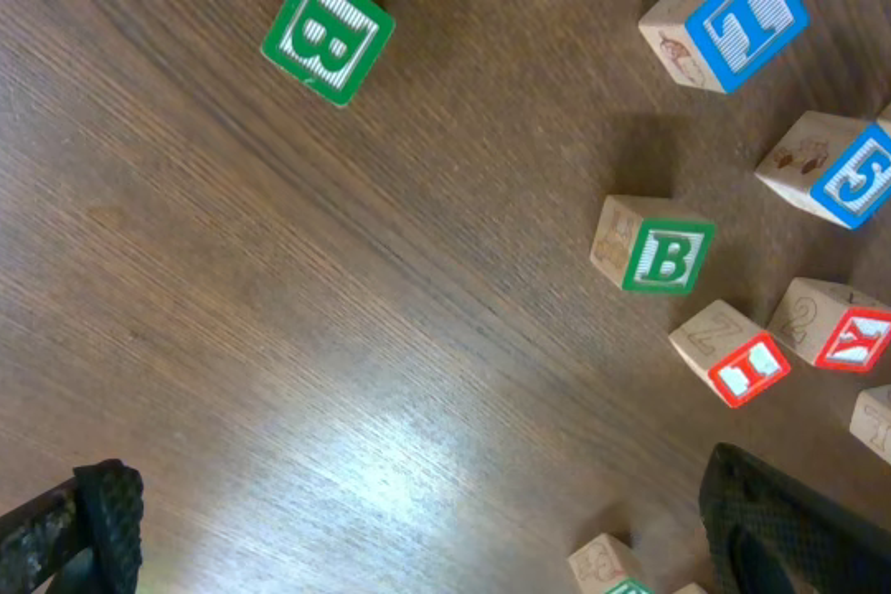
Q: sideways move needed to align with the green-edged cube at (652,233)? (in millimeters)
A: 92 millimeters to the right
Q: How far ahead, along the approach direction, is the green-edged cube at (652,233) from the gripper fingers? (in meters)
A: 0.116 meters
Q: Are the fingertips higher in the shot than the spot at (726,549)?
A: yes
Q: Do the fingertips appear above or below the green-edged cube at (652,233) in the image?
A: below
